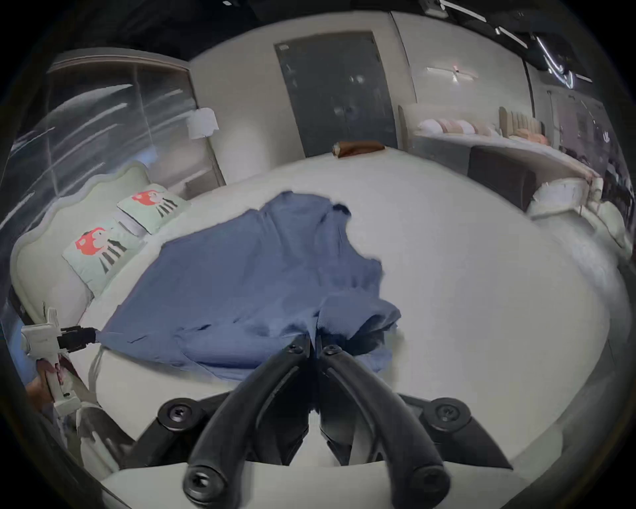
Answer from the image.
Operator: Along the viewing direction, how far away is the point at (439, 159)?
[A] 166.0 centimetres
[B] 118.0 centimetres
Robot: [A] 166.0 centimetres
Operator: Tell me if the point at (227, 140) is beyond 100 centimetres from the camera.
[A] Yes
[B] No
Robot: [A] Yes
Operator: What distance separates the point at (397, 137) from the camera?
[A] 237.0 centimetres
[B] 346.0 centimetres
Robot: [A] 237.0 centimetres
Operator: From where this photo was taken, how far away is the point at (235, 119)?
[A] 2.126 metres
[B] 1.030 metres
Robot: [A] 2.126 metres
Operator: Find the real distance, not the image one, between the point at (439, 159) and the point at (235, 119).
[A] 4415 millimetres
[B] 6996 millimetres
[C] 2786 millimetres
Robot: [C] 2786 millimetres
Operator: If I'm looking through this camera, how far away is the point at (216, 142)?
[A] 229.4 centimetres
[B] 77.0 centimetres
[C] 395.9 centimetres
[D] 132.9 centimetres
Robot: [A] 229.4 centimetres
